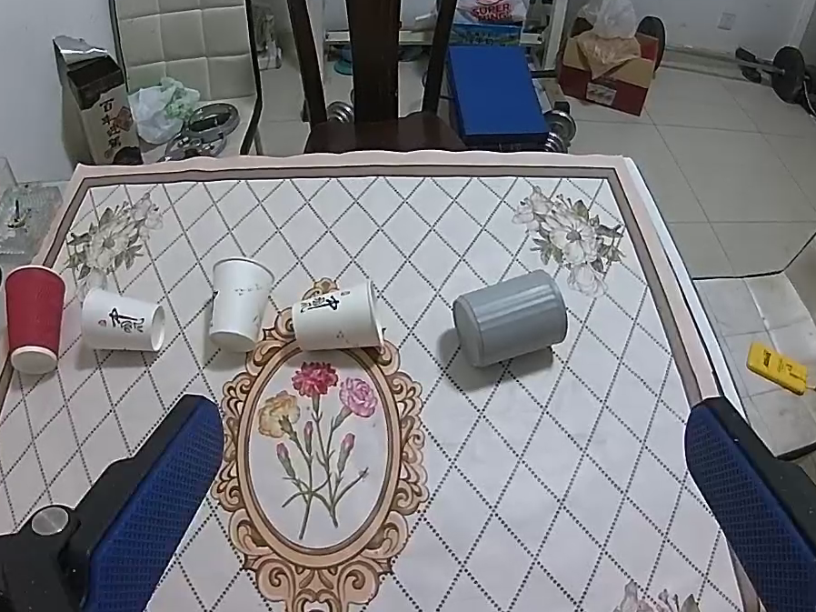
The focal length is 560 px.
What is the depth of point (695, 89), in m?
2.576
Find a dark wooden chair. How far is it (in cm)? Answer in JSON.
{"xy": [373, 32], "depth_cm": 129.9}
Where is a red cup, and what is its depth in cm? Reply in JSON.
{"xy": [33, 316], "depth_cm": 51.4}
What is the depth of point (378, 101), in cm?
140.7
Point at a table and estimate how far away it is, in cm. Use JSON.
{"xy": [549, 496], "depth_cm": 50.3}
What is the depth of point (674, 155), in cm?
214.7
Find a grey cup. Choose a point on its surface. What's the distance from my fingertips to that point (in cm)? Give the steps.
Where the fingertips would meet: at (457, 393), depth ≈ 12.9 cm
Grey cup: at (510, 319), depth ≈ 56.1 cm
Ahead = object depth - fingertip depth = 56.1 - 12.9 = 43.2 cm
Right of the fingertips ≈ 5.7 cm
Down from the fingertips ≈ 4.4 cm
Straight-line distance = sqrt(ahead^2 + right^2 + down^2) = sqrt(43.2^2 + 5.7^2 + 4.4^2) = 43.8 cm
